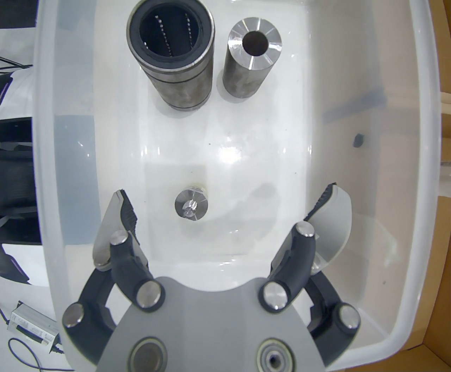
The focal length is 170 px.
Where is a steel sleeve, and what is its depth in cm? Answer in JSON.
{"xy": [251, 59], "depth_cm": 11.3}
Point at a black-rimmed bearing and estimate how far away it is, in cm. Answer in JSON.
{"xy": [171, 52], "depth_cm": 13.3}
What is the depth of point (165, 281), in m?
0.061
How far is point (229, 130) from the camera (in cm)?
16.8
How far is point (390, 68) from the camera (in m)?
0.090
